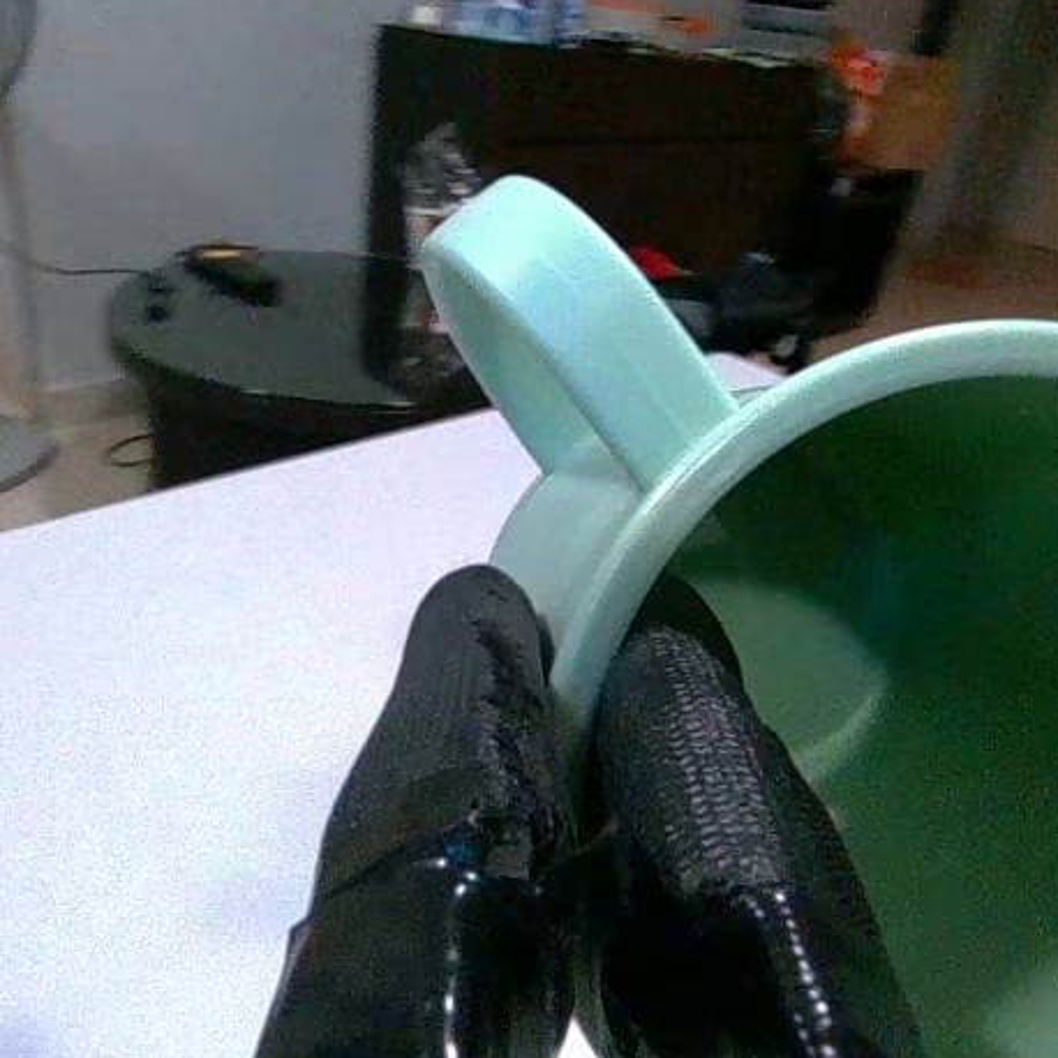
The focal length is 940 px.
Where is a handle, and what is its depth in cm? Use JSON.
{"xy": [564, 333], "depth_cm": 8.0}
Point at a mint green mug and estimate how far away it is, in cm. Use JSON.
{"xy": [950, 537], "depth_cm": 13.2}
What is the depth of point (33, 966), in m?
0.233
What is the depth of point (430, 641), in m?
0.077
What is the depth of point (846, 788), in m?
0.145
